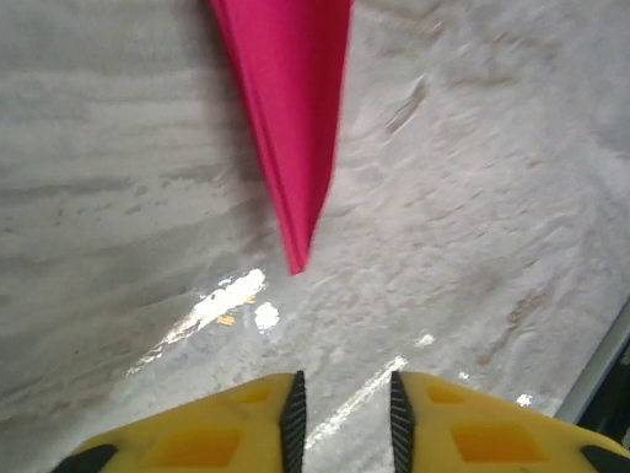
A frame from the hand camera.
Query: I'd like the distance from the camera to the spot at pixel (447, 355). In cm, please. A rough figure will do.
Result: 18 cm, roughly.
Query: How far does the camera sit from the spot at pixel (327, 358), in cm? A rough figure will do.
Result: 14 cm.
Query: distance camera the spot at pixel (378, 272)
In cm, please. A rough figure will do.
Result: Looks like 15 cm.
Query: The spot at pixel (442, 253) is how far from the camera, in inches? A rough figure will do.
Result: I'd estimate 7 in.
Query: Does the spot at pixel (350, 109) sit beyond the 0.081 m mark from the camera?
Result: yes
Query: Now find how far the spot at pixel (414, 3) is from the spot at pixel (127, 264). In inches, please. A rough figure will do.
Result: roughly 4 in
